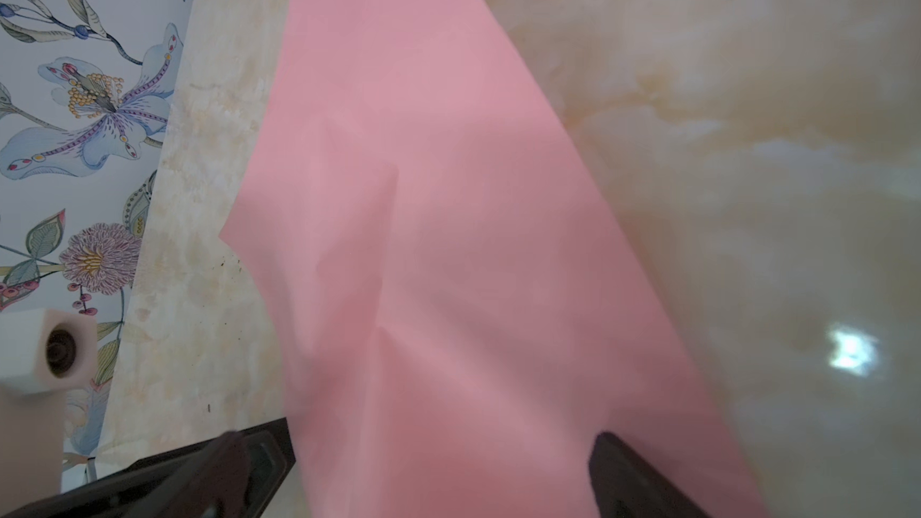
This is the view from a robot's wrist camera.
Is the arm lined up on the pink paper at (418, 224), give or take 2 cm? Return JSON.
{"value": false}
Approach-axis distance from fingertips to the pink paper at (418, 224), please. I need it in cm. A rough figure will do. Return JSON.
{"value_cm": 6}
